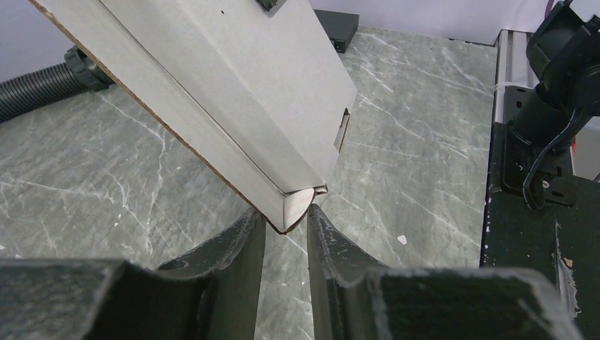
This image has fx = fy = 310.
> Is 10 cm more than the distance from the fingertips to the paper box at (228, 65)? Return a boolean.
True
